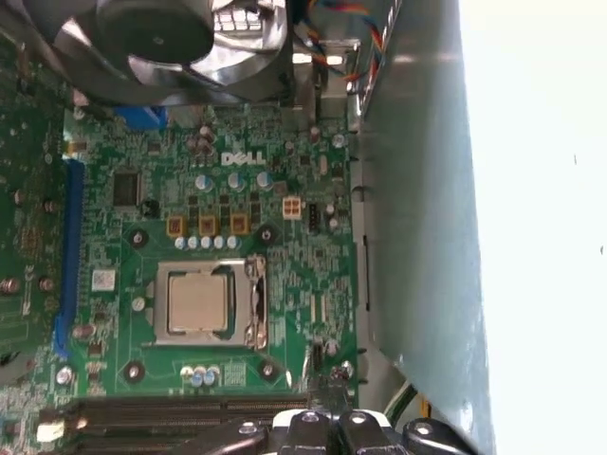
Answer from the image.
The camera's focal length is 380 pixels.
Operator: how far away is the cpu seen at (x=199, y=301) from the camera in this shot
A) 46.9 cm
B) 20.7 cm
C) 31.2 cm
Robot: B
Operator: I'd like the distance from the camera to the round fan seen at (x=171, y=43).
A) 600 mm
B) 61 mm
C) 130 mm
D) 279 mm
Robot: C
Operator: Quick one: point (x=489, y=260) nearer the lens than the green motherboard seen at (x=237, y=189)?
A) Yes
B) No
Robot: A
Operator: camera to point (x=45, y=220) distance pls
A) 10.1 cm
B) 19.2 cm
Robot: B
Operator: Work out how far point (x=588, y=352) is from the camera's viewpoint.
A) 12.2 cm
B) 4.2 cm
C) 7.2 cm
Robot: C
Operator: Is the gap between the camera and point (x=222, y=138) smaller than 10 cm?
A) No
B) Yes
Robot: A
